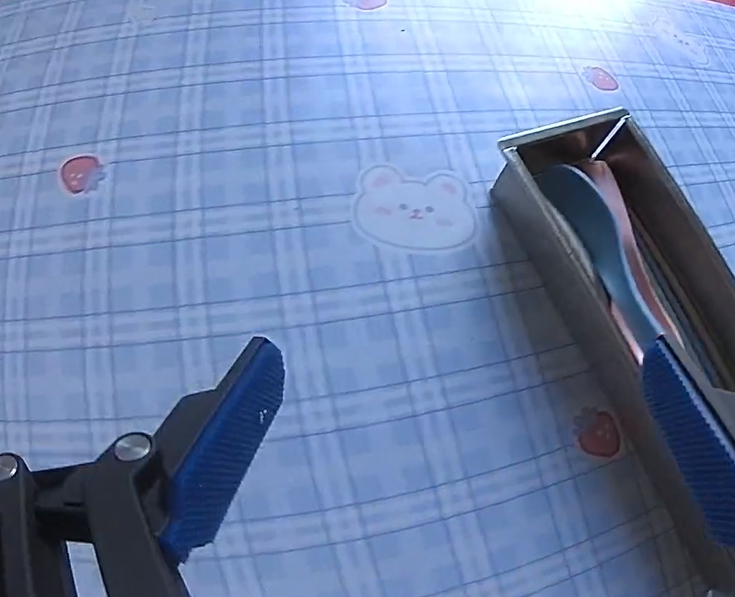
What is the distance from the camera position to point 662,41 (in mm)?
355

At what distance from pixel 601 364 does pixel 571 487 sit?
6.5 centimetres

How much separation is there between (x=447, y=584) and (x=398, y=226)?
181 mm

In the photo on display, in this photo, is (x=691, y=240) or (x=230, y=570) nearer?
(x=230, y=570)

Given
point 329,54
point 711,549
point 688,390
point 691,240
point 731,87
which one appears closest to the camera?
point 688,390

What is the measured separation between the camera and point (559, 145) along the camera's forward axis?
0.258 m

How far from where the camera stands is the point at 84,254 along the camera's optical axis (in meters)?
0.238

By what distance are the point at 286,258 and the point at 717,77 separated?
40.5cm

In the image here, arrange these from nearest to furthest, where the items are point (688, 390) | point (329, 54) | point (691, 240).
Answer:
point (688, 390) < point (691, 240) < point (329, 54)

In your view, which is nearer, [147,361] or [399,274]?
[147,361]

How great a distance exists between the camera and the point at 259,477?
0.217 m

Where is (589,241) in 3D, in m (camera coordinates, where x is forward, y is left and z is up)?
(0.245, -0.113, 0.027)

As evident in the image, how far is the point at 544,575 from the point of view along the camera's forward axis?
0.694ft

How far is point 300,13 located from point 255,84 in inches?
2.81

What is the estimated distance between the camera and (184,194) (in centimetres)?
25.6

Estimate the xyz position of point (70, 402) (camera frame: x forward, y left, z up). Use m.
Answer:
(0.214, 0.144, -0.055)

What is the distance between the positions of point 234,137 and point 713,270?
28.0 centimetres

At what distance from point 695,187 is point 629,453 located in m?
0.198

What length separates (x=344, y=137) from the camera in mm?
279

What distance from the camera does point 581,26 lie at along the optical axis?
34.3cm

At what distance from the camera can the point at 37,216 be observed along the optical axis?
0.788ft

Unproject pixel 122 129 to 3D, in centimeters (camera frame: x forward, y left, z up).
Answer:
(26.3, 14.7, 9.0)

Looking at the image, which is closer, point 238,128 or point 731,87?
point 238,128
